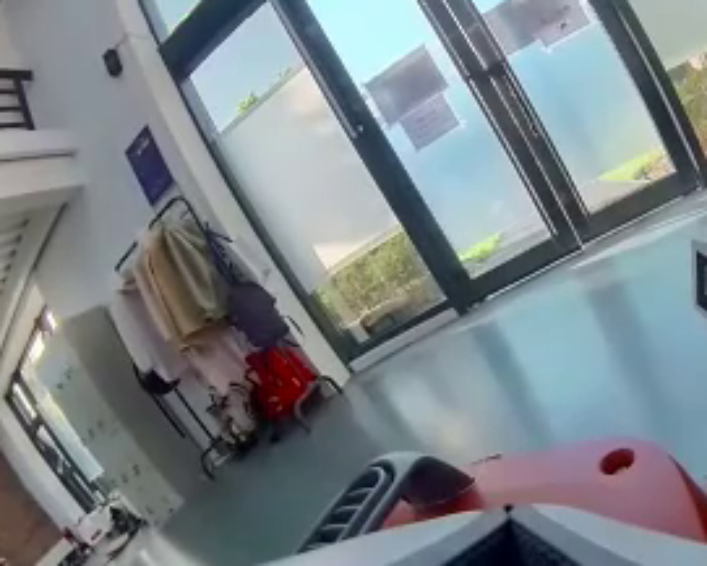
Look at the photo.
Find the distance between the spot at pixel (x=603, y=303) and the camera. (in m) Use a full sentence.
The spot at pixel (x=603, y=303) lies at roughly 1.263 meters from the camera.
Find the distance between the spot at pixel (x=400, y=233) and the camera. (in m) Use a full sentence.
The spot at pixel (x=400, y=233) lies at roughly 2.509 meters from the camera.
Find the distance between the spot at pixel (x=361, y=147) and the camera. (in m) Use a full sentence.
The spot at pixel (x=361, y=147) lies at roughly 2.444 meters from the camera.
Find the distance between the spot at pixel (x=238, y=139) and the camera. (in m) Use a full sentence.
The spot at pixel (x=238, y=139) lies at roughly 2.830 meters from the camera.
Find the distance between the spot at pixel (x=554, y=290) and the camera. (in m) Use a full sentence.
The spot at pixel (x=554, y=290) lies at roughly 1.738 meters from the camera.
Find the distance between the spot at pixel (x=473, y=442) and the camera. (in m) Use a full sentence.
The spot at pixel (x=473, y=442) lies at roughly 1.056 meters from the camera.
